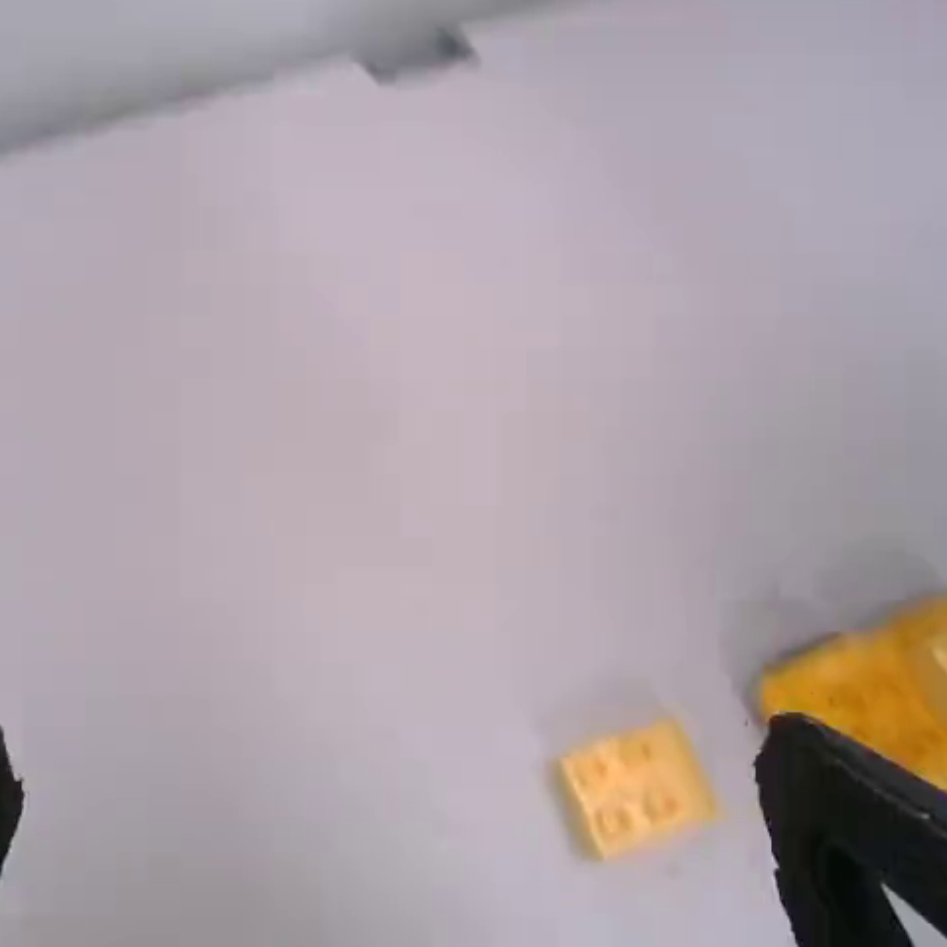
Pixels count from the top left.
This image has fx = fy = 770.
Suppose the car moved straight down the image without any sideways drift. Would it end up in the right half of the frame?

yes

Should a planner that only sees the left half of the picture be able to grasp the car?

no

